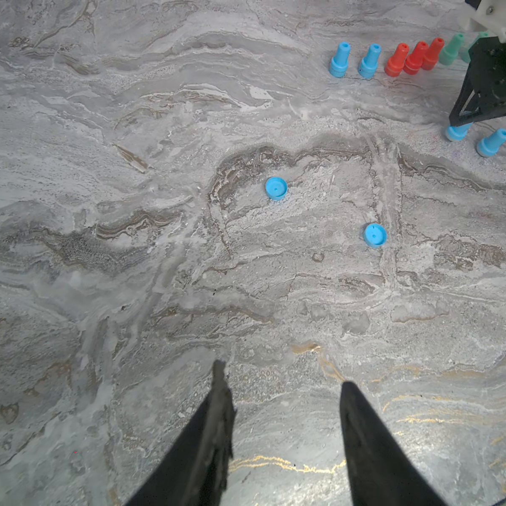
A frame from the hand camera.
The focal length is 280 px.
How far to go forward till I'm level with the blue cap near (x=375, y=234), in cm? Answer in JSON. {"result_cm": 23.9}
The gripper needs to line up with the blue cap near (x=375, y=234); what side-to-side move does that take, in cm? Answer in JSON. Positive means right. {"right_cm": 10.5}
